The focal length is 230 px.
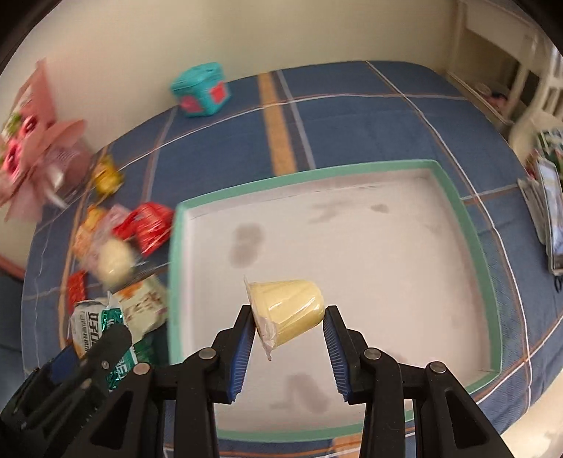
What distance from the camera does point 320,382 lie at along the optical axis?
15.3cm

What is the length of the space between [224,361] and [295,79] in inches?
17.93

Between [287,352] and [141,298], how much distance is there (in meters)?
0.153

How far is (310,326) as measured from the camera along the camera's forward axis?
0.357ft

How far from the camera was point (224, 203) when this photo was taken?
239 millimetres

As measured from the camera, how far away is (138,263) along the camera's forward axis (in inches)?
8.71

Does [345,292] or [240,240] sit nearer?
[345,292]

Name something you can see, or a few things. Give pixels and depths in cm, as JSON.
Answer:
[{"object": "blue plaid tablecloth", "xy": [356, 114], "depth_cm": 28.9}]

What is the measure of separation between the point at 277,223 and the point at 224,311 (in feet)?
0.330

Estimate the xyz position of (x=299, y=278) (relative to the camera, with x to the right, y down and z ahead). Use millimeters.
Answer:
(16, 45, 199)

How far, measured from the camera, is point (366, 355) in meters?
0.067

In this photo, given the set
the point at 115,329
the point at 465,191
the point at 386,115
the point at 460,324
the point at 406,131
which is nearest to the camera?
the point at 115,329

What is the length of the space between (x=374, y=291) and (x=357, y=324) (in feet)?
0.109

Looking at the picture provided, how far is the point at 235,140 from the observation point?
303 millimetres

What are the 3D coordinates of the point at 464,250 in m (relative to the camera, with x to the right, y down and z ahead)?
(0.185, 0.017, 0.172)

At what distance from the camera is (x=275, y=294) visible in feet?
0.365

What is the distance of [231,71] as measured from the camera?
393 mm

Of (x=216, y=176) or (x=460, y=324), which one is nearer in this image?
(x=460, y=324)
